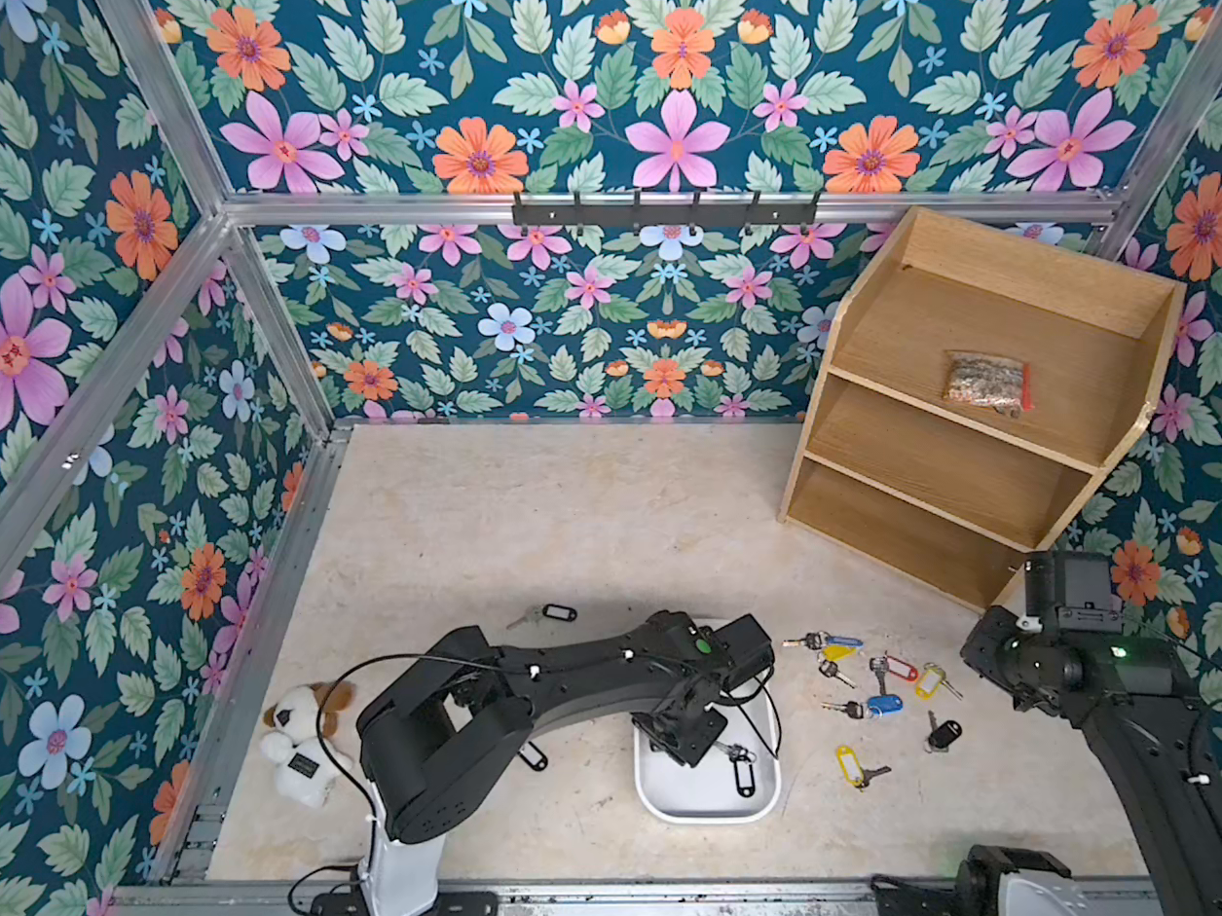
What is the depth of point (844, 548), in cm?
104.9
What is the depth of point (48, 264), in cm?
69.9
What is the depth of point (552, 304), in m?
1.093
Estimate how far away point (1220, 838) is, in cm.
44.0
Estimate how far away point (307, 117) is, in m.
0.874
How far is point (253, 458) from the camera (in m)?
1.083
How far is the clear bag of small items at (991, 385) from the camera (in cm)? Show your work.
Actual size ≈ 9.7 cm
Edges: (946, 379), (1036, 391)
Size in the image = sqrt((1036 - 946)^2 + (391 - 379)^2) = 91 px
Focal length ≈ 710 px
Distance = focal length * actual size / size in the image = 710 * 9.7 / 91 = 75.7 cm
